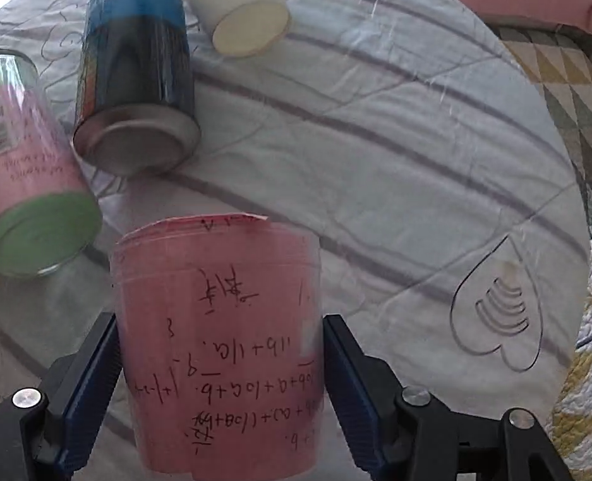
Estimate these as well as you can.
Input: depth check: point (321, 465) vs point (472, 214), which is farther
Output: point (472, 214)
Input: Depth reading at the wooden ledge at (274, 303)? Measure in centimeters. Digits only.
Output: Not visible.
Input: How far away from the viewer does point (104, 7) sit? Measure in centimeters. Digits only.
Output: 17.2
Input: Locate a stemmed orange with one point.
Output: Not in frame.
Input: Give the pixel coordinates of a round table.
Output: (383, 146)
Input: Point to a pink cup, then give the depth in centimeters.
Output: (219, 361), 8.5 cm
